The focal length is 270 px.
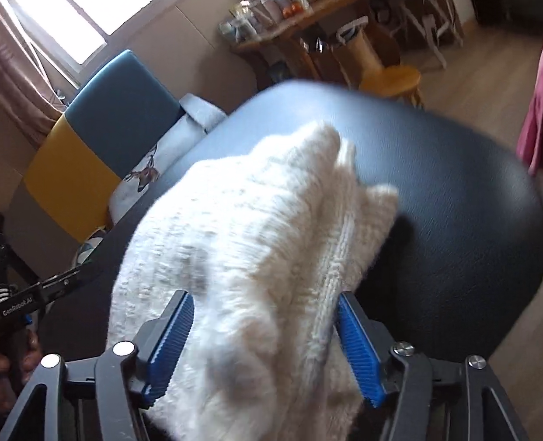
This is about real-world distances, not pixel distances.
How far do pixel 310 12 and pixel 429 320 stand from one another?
3.285 feet

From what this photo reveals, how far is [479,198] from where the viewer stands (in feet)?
0.469

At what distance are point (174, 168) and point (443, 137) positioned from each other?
442mm

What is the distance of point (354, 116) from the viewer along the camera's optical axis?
0.270 m

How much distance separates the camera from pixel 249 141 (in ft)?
1.205

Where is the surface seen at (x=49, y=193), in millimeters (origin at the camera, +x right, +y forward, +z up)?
(-954, 869, 117)

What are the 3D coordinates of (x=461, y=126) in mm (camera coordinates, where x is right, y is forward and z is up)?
(165, 180, 80)

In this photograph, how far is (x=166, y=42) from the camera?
995 mm

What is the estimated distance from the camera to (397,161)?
0.664ft

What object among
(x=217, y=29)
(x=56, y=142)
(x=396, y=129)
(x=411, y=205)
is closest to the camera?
(x=411, y=205)

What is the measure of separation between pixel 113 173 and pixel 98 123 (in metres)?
0.218

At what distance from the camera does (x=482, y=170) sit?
151 mm

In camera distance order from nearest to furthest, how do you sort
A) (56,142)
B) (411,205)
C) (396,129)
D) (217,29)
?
(411,205)
(396,129)
(56,142)
(217,29)

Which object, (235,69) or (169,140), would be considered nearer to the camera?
(169,140)

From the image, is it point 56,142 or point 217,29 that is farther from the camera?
point 217,29

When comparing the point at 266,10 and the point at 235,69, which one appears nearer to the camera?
the point at 266,10

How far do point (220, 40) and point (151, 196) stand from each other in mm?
1021

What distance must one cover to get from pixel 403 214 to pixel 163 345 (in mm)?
167

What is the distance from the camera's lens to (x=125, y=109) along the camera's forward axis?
86.6cm

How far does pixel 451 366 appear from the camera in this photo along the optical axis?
0.064 meters

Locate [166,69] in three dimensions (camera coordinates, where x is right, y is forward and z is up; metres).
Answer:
(-0.489, 1.061, 0.715)

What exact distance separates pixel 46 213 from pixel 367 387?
1.320m

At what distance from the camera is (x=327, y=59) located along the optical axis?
0.859 m
